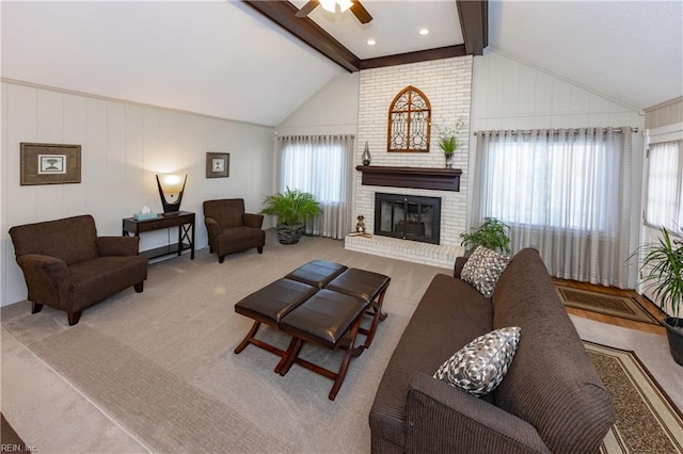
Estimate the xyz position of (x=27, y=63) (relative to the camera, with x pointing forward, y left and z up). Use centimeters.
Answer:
(328, 307, 160)

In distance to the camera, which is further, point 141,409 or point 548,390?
point 141,409

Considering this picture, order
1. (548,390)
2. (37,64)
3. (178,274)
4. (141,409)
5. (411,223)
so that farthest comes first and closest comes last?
1. (411,223)
2. (178,274)
3. (37,64)
4. (141,409)
5. (548,390)

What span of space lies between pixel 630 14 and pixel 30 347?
17.8 feet

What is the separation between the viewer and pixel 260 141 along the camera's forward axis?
7.10 m

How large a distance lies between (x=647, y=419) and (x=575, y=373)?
1491 mm

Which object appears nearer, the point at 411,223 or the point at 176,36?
the point at 176,36

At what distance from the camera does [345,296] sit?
2736 mm

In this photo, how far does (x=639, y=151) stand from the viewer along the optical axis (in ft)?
13.9

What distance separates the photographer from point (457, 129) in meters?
5.34

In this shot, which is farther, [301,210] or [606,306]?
[301,210]

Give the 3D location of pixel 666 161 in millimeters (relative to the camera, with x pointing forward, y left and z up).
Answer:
(3639, -3526, 712)

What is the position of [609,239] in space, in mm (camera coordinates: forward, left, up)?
(4410, -3530, -161)

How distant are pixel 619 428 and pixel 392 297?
2251 mm

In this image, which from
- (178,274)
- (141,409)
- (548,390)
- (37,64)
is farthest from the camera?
(178,274)

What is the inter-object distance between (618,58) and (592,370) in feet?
11.2

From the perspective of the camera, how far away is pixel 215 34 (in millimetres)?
4055

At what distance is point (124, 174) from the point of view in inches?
182

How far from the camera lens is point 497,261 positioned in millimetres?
3010

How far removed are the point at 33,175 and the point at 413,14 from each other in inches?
187

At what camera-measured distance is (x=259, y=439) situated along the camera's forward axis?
6.26 ft

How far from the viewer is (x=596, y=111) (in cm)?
443

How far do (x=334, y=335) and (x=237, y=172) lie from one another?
202 inches
